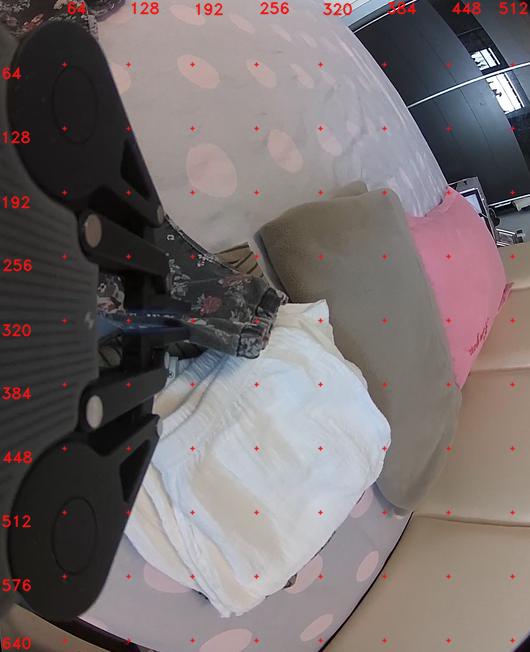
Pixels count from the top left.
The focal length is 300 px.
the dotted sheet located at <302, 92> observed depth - 46 cm.
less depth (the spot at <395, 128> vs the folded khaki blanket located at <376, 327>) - The folded khaki blanket located at <376, 327>.
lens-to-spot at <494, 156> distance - 128 cm.
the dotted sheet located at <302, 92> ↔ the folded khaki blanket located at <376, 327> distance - 45 cm.
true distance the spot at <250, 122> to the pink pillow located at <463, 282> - 54 cm.
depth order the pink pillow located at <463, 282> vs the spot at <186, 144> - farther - The pink pillow located at <463, 282>.
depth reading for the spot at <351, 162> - 52 cm.
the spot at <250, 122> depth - 35 cm.
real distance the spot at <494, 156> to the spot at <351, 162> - 161 cm.
